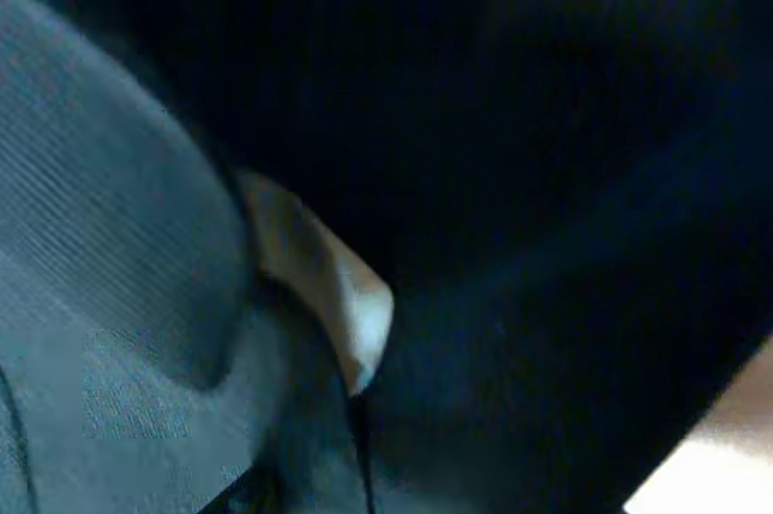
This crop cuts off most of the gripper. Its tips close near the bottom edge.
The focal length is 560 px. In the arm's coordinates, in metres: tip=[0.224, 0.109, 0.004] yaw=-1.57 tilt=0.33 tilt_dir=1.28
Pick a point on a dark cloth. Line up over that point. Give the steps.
Dark cloth: at (600, 173)
Spot straight below the gripper: (409, 501)
Offset right in the image ≈ 0.025 m
Offset up in the image ≈ 0.055 m
Image right, in the arm's axes = (cos(yaw), sin(yaw)) = (cos(-1.57), sin(-1.57)) = (0.001, -1.000)
Image up, in the arm's axes = (-sin(yaw), cos(yaw)) = (1.000, 0.001)
Move = offset right · image right + offset up · image up = 0.025 · (0.001, -1.000) + 0.055 · (1.000, 0.001) = (0.055, -0.025) m
New position = tip + move = (0.224, 0.109) + (0.055, -0.025) = (0.279, 0.084) m
Distance to move = √(0.055² + (-0.025)²) = 0.060 m
Lined up already (within 0.02 m)? 0.060 ≥ 0.02, so no
